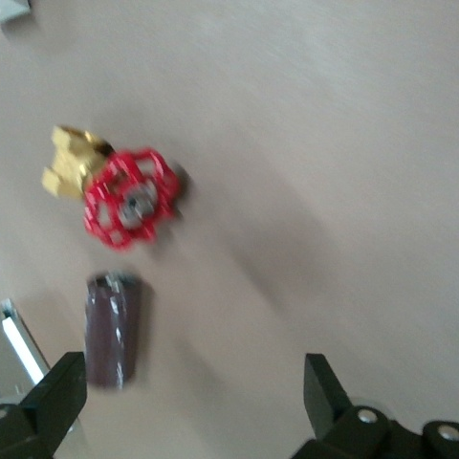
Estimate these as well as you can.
(1) Suppose the capacitor moved straight down the image without any sideways drift. Would it end up in the left half of the frame?
a. no
b. yes
Solution: b
(2) Suppose the red-handled brass valve and a cup placed at the exact middle of the image trade positions. Which way does the cup travel, left or right?
a. right
b. left
Solution: b
(3) If the right half of the photo were blacked out, could you still see the capacitor?
a. no
b. yes
Solution: b
